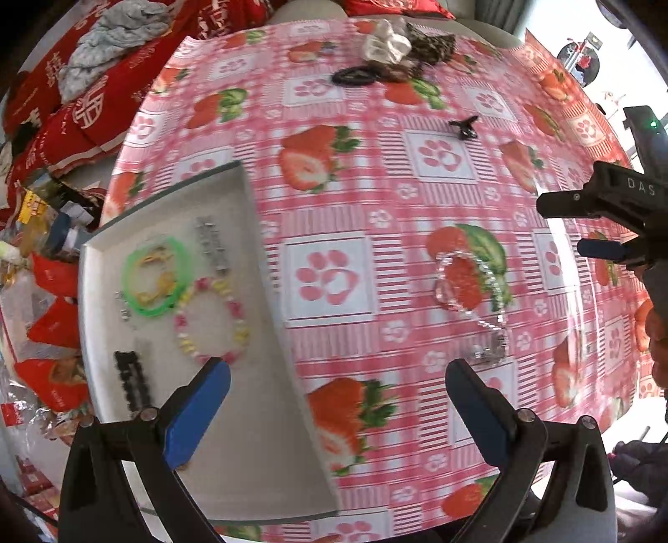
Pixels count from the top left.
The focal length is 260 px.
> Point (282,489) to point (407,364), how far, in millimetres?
About 152 mm
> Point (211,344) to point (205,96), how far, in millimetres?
About 337 mm
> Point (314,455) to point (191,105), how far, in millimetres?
About 438 mm
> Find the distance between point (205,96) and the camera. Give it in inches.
About 10.2 in
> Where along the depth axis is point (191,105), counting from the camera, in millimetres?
About 255 mm
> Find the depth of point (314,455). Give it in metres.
About 0.170 m
